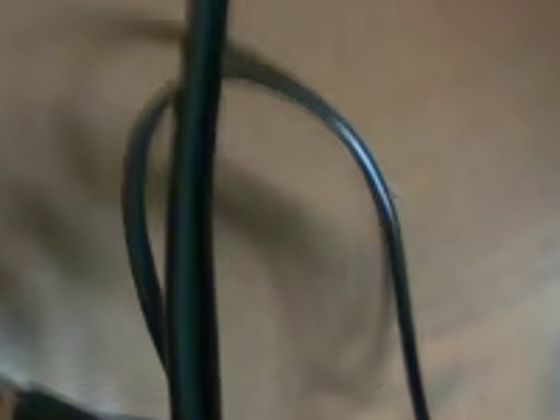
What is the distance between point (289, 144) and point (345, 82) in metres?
0.03

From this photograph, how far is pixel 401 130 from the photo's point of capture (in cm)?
28.1

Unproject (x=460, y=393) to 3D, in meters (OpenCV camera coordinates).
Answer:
(0.059, 0.061, 0.311)

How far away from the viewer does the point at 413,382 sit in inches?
11.67

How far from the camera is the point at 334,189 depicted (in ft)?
0.88

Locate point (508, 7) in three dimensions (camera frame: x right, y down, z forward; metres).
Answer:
(0.074, -0.067, 0.301)

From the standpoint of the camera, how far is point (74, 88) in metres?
0.22

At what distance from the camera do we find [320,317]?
272 mm

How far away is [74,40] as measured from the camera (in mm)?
218

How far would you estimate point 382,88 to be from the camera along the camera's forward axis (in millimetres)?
275

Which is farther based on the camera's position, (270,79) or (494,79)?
(494,79)

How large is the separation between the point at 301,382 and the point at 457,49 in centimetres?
11.5

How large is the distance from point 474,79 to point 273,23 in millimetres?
80

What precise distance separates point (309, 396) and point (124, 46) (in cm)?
11.8

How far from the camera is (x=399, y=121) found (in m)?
0.28

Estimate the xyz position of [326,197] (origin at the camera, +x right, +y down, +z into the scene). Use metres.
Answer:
(0.013, -0.004, 0.268)

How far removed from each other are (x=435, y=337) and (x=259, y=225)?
0.08 m

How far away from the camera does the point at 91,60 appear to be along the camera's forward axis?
0.724 ft

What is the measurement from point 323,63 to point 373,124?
27mm
